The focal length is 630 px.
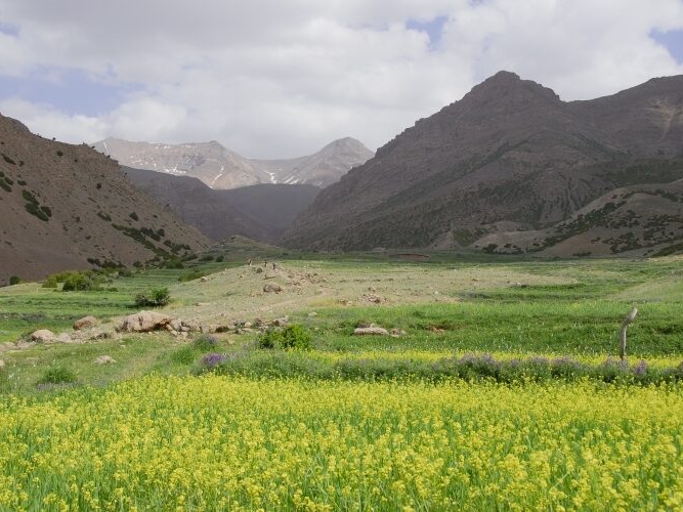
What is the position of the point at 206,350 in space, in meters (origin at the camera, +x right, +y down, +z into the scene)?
(-5.55, 3.90, 25.71)

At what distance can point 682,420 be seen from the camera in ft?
32.1

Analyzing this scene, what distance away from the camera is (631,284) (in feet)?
154

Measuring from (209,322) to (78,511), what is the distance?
27.4m

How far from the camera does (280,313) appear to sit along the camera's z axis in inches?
1393

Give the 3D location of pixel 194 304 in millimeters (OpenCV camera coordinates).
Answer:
(-10158, 3358, 43097)

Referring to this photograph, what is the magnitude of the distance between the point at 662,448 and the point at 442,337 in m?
20.0

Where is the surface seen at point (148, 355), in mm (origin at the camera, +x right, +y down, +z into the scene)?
(-8037, 4172, 26087)

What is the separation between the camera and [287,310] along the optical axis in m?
36.6

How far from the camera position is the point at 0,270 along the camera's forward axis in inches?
2782

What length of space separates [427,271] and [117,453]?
57765mm

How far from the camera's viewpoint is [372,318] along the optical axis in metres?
30.6

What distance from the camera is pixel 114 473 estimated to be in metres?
7.73

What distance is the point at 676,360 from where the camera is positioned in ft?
62.1

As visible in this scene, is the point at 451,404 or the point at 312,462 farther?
the point at 451,404

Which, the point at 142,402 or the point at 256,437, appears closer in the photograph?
the point at 256,437

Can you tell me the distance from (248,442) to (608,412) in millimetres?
6440

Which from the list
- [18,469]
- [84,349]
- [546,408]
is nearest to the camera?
[18,469]

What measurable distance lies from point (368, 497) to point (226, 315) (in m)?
29.9

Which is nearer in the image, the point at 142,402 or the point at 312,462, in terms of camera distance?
the point at 312,462

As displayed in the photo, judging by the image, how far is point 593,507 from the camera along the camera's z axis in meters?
5.77

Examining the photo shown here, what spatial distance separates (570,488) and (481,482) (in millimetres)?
890

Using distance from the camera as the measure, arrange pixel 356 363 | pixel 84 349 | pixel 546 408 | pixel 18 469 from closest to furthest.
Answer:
pixel 18 469, pixel 546 408, pixel 356 363, pixel 84 349
